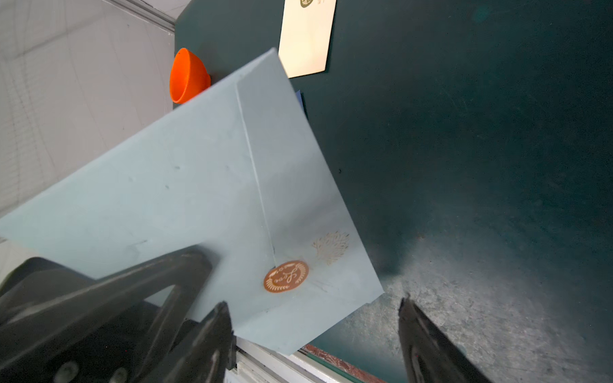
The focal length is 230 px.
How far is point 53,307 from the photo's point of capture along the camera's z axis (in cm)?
8.8

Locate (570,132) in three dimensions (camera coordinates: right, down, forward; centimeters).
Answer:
(19.3, -4.0, 16.2)

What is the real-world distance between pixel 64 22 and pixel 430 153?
0.834 metres

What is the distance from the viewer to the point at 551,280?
0.166 m

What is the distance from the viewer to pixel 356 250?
16.8 cm

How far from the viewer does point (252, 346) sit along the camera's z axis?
0.390 meters

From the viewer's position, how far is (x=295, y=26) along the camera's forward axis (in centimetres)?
35.0

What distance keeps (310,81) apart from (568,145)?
27.3 centimetres

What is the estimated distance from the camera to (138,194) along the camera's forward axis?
88mm

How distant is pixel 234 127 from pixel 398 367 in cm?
27.1

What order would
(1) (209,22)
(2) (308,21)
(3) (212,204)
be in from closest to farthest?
(3) (212,204) < (2) (308,21) < (1) (209,22)

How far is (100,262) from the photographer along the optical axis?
94 mm

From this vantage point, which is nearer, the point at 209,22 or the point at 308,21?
the point at 308,21

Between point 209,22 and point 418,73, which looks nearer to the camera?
point 418,73

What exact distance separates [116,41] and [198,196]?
0.783 m

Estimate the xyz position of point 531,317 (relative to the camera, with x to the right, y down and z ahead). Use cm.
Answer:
(17.2, 9.0, 17.2)

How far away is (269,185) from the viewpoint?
0.107 meters

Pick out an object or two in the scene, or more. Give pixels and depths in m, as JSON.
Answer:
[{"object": "copper round seal", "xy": [286, 277], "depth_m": 0.151}]
